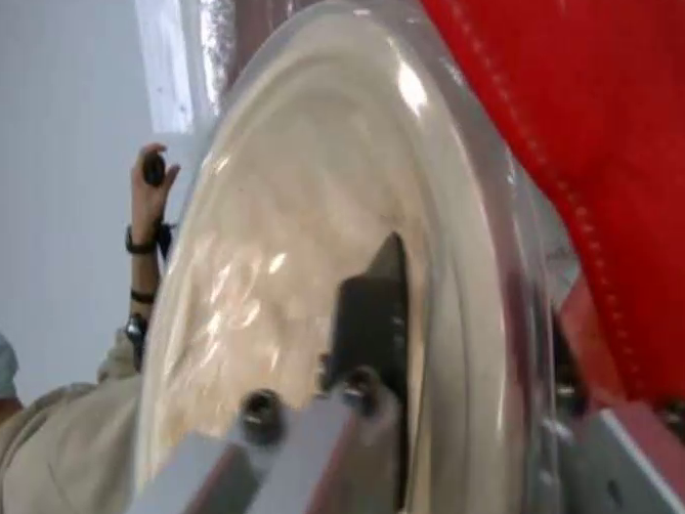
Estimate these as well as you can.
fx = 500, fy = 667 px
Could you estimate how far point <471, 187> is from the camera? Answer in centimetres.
~11.3 centimetres
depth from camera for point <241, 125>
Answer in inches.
~7.9 inches
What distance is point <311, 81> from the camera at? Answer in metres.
~0.171 metres
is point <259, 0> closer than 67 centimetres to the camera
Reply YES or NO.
YES
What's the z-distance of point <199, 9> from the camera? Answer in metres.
~0.307 metres
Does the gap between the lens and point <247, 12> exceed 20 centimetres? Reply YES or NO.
YES
